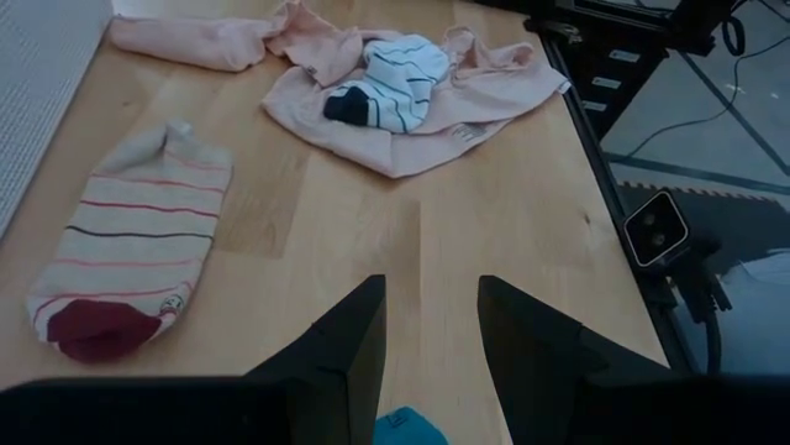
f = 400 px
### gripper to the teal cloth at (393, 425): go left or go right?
left

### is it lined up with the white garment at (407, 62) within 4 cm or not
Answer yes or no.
no

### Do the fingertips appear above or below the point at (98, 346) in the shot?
Above.

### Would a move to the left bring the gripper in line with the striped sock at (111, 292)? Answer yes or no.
yes

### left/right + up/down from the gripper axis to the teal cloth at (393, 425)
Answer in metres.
0.01 m left and 0.10 m down.

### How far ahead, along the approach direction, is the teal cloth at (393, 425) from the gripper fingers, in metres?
0.05 m forward.

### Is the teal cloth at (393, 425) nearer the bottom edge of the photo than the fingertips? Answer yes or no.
Yes.

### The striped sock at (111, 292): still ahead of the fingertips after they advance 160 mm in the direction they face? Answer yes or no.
no

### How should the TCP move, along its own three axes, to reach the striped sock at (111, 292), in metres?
0.16 m left, 0.05 m down and 0.08 m forward.

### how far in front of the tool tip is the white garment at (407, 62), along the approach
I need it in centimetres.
30 cm.

